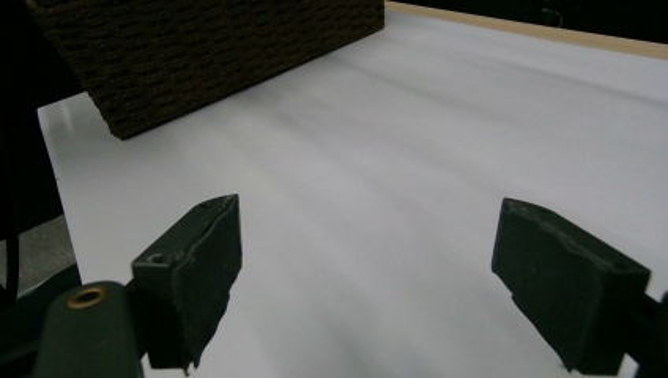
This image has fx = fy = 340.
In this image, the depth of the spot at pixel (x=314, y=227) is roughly 233 mm.
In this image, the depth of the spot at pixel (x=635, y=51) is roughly 392 mm.
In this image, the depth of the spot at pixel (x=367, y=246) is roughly 214 mm.
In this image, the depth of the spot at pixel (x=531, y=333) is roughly 162 mm.
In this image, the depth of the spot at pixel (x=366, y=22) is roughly 473 mm.
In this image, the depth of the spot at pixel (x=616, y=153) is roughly 244 mm.
